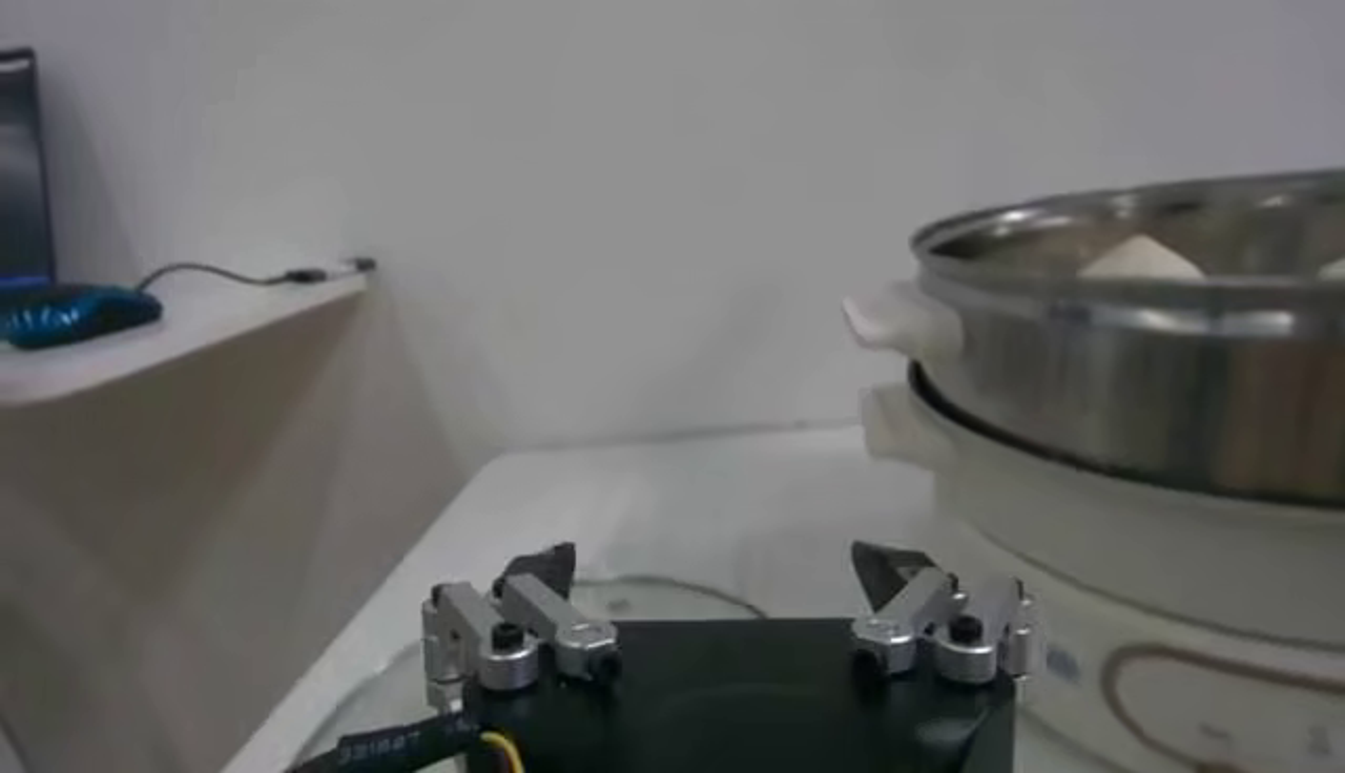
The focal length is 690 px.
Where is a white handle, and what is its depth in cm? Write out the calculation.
Location: (898, 320)
Edge pixels: (847, 321), (959, 321)
Apparent size = 959 − 847 = 112 px
True size ≈ 5.0 cm
Depth = focal length × true size / apparent size = 690 × 5.0 / 112 = 30.8 cm
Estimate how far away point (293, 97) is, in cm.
65.8
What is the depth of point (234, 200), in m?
0.695
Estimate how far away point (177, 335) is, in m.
0.475
